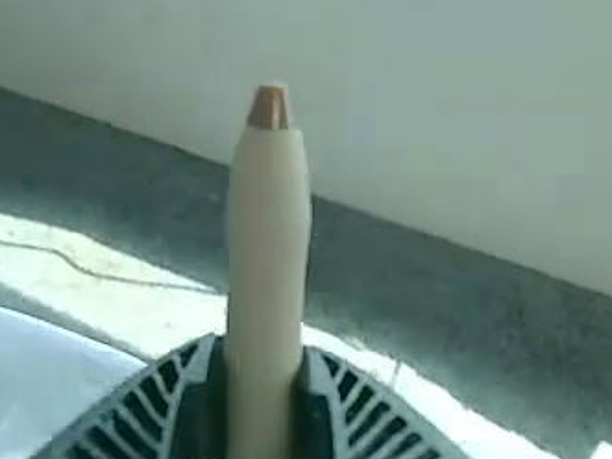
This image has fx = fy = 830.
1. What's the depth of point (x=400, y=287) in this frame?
0.511 m
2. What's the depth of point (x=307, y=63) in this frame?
0.517 m
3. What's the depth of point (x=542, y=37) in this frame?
0.443 m
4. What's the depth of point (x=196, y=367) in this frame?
0.121 m
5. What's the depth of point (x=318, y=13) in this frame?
0.491 m
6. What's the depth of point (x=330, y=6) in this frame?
0.485 m
